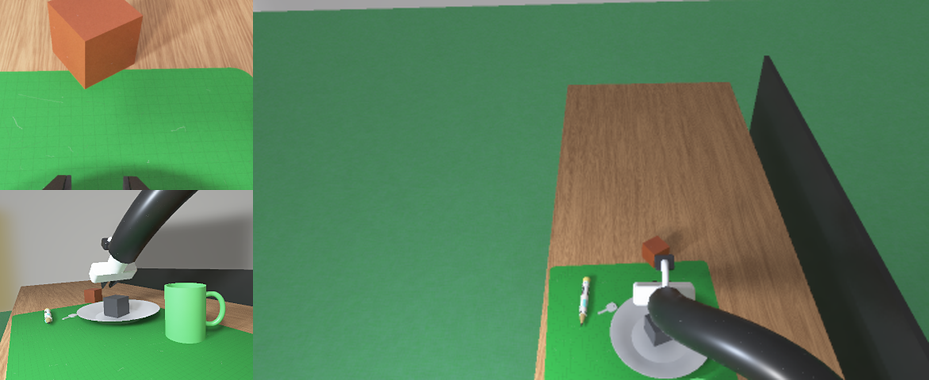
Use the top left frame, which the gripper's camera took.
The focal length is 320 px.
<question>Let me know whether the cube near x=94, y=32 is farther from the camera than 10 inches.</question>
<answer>Nope.</answer>
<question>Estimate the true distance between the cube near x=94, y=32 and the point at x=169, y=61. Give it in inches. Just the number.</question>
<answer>3.5</answer>
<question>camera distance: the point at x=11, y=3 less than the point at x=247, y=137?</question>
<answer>Nope.</answer>
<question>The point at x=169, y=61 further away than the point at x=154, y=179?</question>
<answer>Yep.</answer>
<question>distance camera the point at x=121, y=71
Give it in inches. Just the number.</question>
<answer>10.6</answer>
